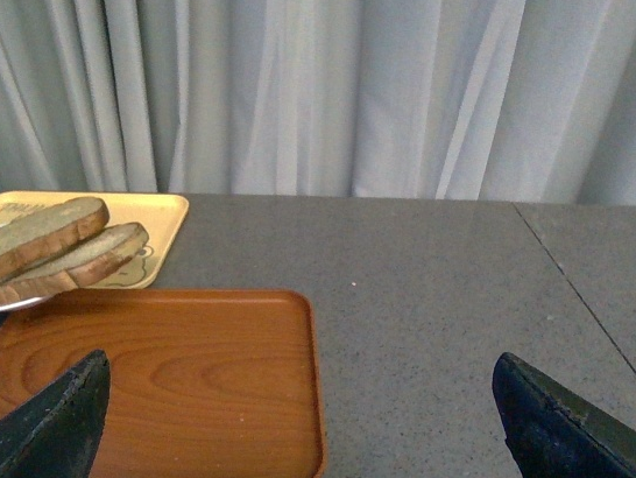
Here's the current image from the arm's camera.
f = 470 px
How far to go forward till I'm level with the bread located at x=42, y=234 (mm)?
305 millimetres.

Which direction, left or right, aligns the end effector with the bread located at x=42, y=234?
Left.

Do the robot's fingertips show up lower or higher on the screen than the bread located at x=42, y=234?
Lower.

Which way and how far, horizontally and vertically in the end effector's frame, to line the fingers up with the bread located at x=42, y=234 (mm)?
Left by 213 millimetres; down by 123 millimetres.

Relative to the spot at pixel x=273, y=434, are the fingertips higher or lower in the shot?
Higher.

